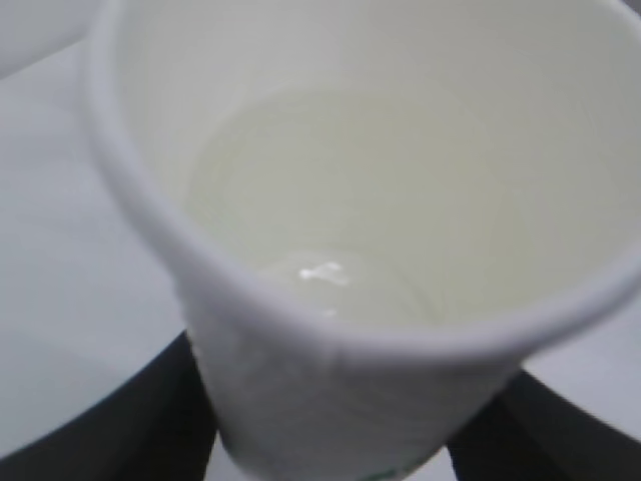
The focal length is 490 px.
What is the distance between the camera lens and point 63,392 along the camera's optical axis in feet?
0.71

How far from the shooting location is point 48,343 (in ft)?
0.77

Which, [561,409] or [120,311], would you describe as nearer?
[561,409]

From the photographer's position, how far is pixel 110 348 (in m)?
0.23

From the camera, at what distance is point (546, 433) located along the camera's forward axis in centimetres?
7.1

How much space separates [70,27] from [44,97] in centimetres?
7.6

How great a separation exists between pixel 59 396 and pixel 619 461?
219 mm

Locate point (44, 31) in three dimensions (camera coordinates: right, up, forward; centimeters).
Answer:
(-23.1, 16.1, 41.6)

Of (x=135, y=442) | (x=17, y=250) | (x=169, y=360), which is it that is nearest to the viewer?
(x=135, y=442)

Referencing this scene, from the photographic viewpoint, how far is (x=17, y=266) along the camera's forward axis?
26.7cm

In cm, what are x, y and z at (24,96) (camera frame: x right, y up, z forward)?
(-23.7, 10.2, 39.9)

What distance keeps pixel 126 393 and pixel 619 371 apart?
234 millimetres

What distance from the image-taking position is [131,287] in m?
0.26

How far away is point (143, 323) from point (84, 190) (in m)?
0.12

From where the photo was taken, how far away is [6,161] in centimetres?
33.4

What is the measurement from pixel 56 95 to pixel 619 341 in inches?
16.60

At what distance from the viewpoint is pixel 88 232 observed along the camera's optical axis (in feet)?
0.93

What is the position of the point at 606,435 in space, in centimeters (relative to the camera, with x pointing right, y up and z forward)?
(4.0, -3.0, 7.0)

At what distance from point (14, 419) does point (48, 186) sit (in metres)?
0.15

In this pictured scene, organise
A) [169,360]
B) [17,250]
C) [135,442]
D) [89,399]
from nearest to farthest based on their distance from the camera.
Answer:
[135,442]
[169,360]
[89,399]
[17,250]

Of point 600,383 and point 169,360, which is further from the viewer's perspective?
point 600,383

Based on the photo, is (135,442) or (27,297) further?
(27,297)

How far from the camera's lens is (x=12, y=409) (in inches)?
8.37
